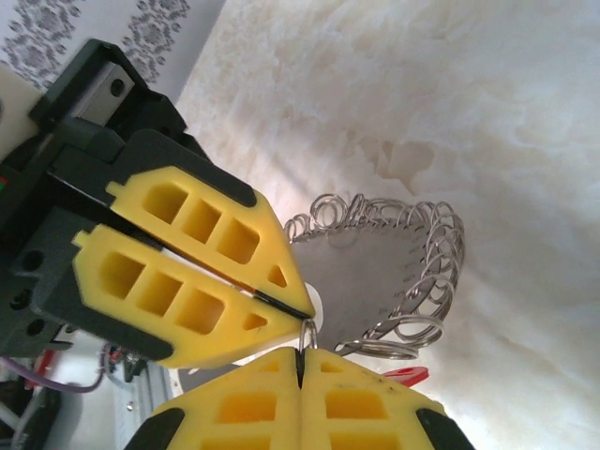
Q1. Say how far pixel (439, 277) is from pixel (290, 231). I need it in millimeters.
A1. 133 mm.

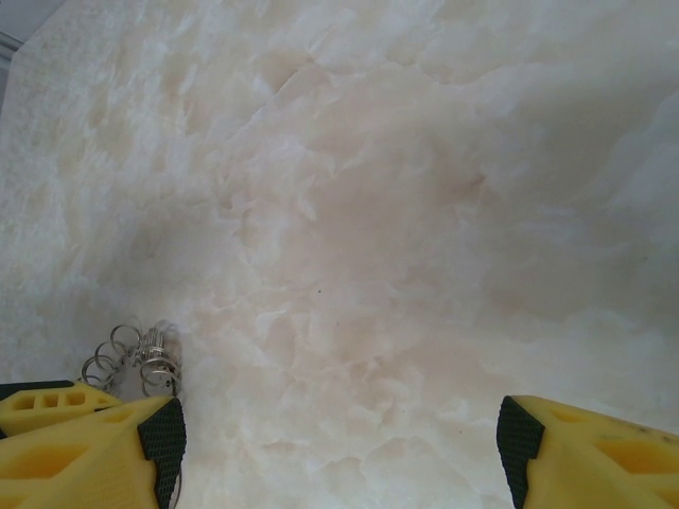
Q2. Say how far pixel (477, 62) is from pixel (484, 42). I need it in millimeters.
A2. 8 mm.

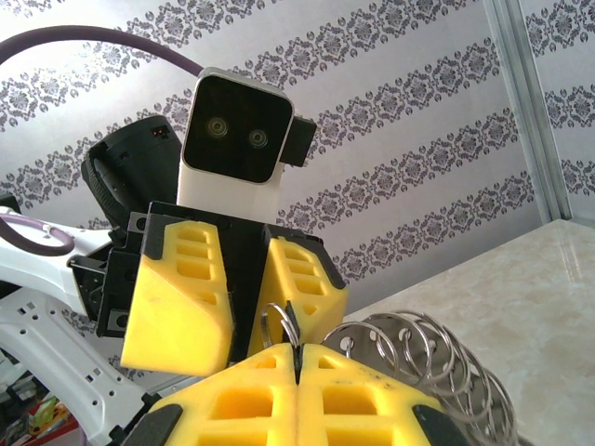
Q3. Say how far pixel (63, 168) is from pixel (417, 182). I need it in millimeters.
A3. 664 mm.

